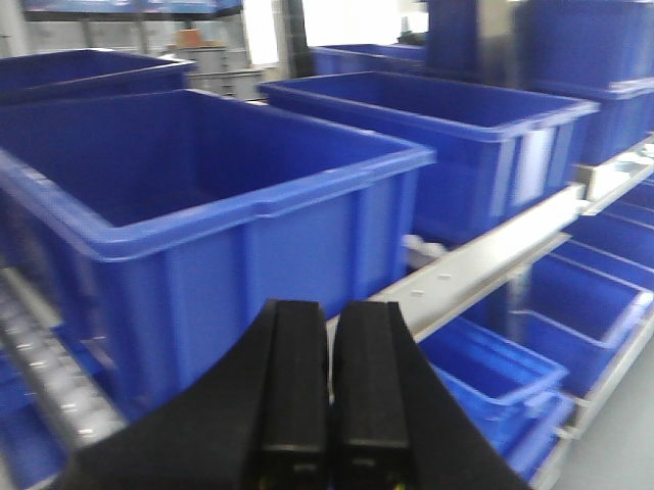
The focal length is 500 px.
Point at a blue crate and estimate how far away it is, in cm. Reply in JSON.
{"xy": [157, 181], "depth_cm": 83.9}
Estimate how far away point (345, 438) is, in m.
0.075
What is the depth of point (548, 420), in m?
0.927
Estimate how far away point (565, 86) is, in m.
1.025
